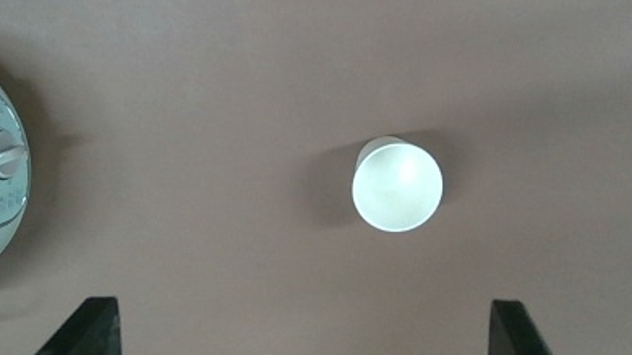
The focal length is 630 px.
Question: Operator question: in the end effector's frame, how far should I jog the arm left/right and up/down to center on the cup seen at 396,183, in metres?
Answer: Right by 0.055 metres, then down by 0.048 metres.

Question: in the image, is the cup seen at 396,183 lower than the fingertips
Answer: No.

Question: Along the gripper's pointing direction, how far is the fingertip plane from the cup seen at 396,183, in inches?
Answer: 15.0 inches.

